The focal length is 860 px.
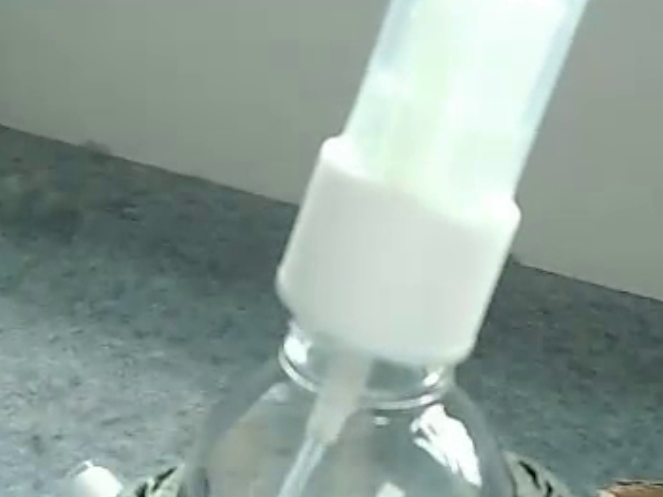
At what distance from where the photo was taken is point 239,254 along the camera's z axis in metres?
0.430

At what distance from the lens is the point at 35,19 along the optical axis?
1.604ft

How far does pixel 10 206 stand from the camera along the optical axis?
1.435ft

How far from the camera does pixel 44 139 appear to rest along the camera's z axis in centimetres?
51.2

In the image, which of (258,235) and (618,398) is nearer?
(618,398)

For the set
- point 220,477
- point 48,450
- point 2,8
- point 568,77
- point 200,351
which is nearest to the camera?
point 220,477

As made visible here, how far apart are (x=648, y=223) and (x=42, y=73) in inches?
13.53

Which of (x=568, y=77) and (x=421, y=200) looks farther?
(x=568, y=77)

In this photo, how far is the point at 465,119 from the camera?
0.264 ft

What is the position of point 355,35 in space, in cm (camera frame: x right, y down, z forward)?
(1.2, -10.7, 44.4)

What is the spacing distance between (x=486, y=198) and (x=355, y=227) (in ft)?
0.043

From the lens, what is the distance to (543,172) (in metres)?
0.447

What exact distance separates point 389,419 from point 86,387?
0.255m

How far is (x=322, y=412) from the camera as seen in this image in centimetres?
9.4

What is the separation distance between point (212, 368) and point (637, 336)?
21.0 centimetres

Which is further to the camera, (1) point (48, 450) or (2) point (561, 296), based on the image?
(2) point (561, 296)

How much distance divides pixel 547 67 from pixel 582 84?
1.186 feet

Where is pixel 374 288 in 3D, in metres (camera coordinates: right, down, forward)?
(0.004, 0.004, 0.085)

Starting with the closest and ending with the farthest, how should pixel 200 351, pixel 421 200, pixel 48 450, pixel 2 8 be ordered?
pixel 421 200, pixel 48 450, pixel 200 351, pixel 2 8

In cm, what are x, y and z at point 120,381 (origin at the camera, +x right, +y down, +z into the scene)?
(-8.1, 5.2, 33.1)

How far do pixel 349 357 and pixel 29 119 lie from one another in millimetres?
470

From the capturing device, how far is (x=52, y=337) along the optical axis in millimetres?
348

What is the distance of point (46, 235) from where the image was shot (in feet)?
1.372
